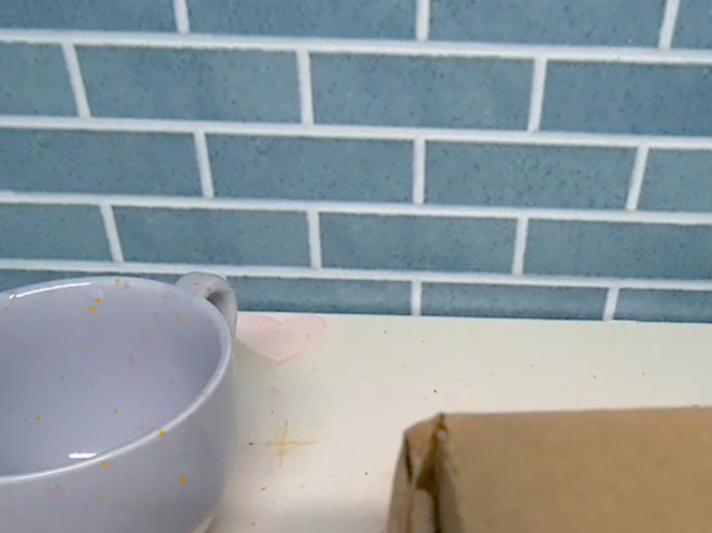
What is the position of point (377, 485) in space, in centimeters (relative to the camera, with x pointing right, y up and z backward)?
(1.0, -9.3, -31.1)

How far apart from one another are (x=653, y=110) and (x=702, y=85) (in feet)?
0.090

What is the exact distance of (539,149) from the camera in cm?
42.8

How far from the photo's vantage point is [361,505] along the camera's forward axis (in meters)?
0.300

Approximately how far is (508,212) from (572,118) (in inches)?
2.45

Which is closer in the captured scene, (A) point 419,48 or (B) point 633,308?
(A) point 419,48

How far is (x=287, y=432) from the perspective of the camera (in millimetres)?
350

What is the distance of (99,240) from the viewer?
0.482 m

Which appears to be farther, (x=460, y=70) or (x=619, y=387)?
(x=460, y=70)

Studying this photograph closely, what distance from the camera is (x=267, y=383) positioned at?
389 millimetres

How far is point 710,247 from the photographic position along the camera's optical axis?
0.440m

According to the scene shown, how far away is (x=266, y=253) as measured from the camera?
0.474 metres

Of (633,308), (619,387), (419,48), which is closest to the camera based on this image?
(619,387)

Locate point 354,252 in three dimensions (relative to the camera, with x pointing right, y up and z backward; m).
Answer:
(0.001, 0.004, -0.467)

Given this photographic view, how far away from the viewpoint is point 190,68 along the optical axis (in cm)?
43.1

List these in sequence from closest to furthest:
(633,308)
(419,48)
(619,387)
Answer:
(619,387) < (419,48) < (633,308)

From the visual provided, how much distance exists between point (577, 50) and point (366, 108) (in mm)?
118

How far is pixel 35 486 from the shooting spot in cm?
21.0

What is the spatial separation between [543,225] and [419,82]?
11.0 centimetres

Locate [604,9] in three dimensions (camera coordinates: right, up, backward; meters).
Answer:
(0.131, 0.121, -0.394)

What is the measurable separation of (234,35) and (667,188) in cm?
25.7

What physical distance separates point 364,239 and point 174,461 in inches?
9.86
